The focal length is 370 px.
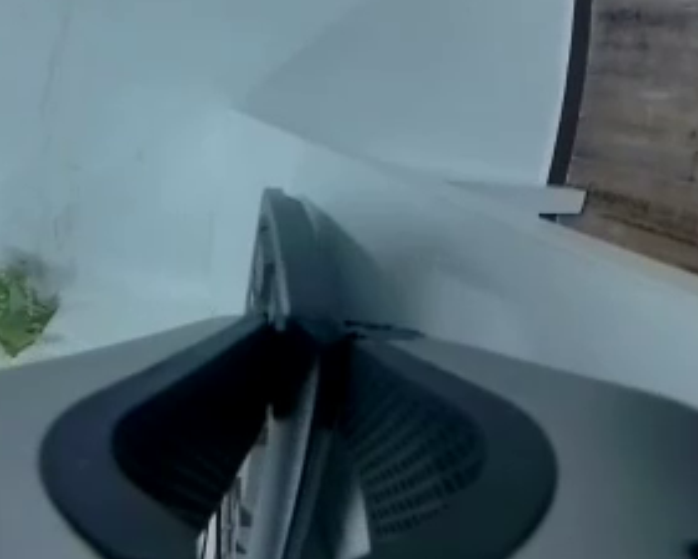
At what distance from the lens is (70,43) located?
28.7cm

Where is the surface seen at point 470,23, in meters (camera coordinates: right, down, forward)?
(0.225, -0.417, 0.530)

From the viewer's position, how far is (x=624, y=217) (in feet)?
2.485

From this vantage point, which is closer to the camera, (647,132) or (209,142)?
(209,142)

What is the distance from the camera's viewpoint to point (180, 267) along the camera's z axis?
0.478 meters

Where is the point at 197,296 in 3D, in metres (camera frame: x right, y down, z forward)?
(-0.205, 0.032, 0.508)

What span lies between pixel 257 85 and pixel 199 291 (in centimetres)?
29.0

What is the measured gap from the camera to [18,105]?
0.961ft

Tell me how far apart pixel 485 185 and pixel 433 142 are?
0.540 ft

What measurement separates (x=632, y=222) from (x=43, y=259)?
1.059 m

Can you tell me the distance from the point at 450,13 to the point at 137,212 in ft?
1.865

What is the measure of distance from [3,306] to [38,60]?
10.66 inches

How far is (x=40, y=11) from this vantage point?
253 mm

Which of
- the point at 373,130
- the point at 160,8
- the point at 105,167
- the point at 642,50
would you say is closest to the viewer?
the point at 160,8

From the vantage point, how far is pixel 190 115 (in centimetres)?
39.2

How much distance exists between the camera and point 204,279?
501 millimetres

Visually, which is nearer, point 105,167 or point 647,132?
point 105,167

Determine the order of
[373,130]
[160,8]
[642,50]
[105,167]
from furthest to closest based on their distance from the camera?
[642,50], [373,130], [105,167], [160,8]

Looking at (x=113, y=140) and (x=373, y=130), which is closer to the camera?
(x=113, y=140)

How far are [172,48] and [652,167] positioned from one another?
36.63 inches

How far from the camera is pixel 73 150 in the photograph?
1.138ft

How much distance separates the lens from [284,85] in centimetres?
43.1

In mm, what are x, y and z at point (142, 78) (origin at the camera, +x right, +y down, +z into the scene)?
(-238, -216, 345)
